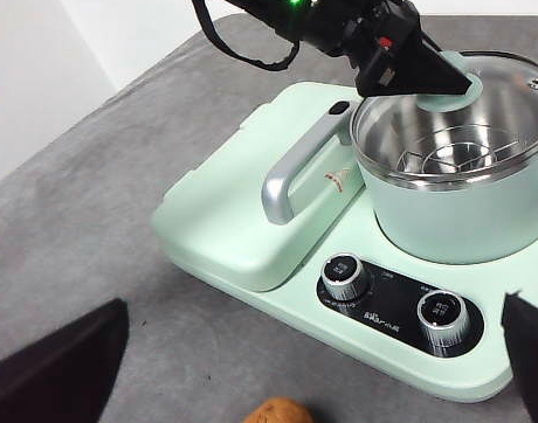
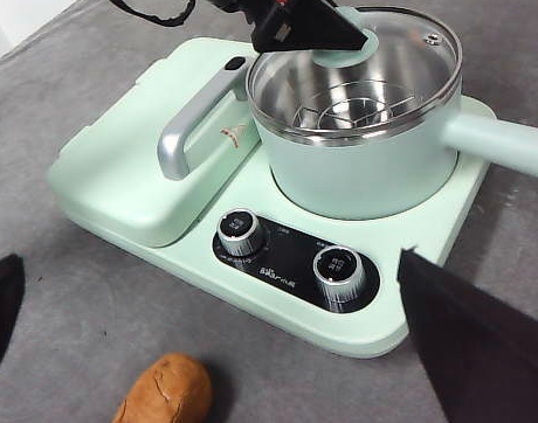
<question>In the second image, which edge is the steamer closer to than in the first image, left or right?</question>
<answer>left</answer>
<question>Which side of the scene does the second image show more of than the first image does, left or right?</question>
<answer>right</answer>
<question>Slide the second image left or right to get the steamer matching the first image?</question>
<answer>right</answer>
